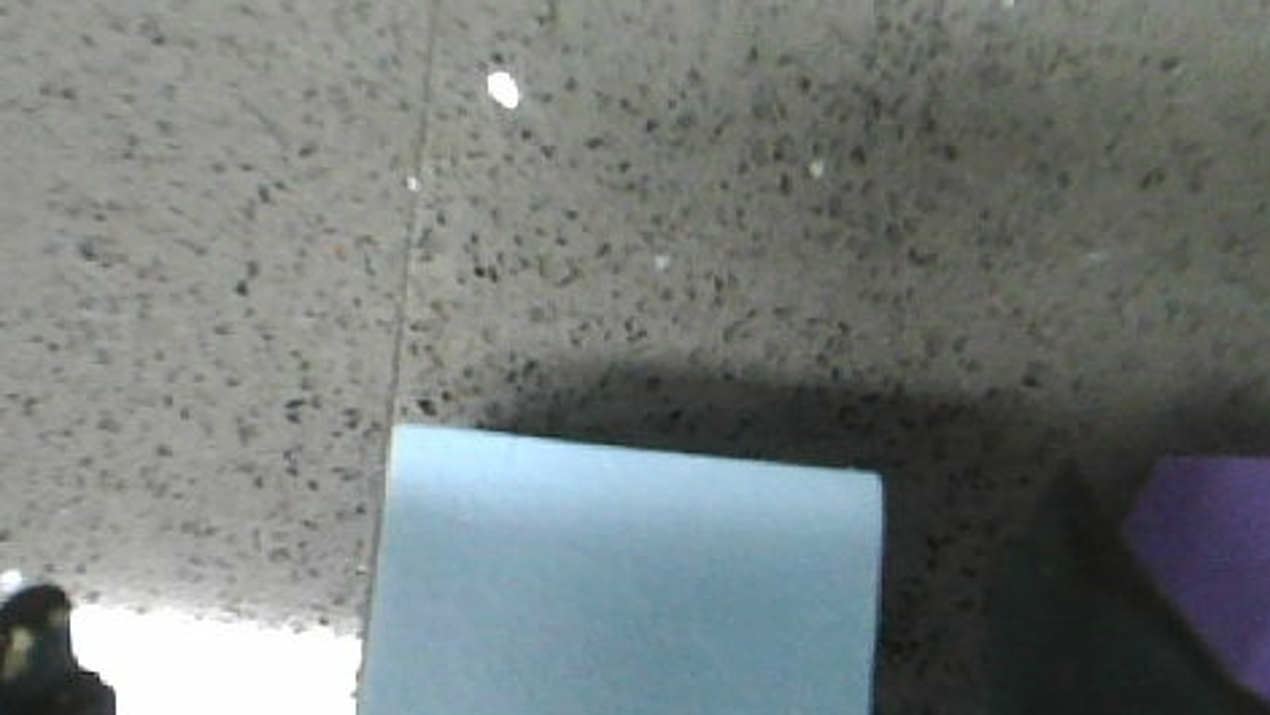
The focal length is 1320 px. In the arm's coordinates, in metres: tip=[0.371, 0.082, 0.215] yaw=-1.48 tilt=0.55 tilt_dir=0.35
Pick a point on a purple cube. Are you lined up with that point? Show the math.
Purple cube: at (1257, 543)
Spot straight below the gripper: (591, 639)
Error right in the picture ≈ 0.076 m
Error up in the picture ≈ 0.010 m
Picture right, in the arm's axes = (cos(yaw), sin(yaw)) = (cos(-1.48), sin(-1.48)) = (0.091, -0.996)
Picture up, in the arm's axes = (-sin(yaw), cos(yaw)) = (0.996, 0.091)
Move = error right * picture right + error up * picture up = 0.076 * (0.091, -0.996) + 0.010 * (0.996, 0.091) = (0.017, -0.075) m
New position = tip + move = (0.371, 0.082) + (0.017, -0.075) = (0.388, 0.007) m
Distance to move = sqrt(0.017^2 + (-0.075)^2) = 0.077 m
Lined up (within 0.02 m)? 0.077 >= 0.02, so no
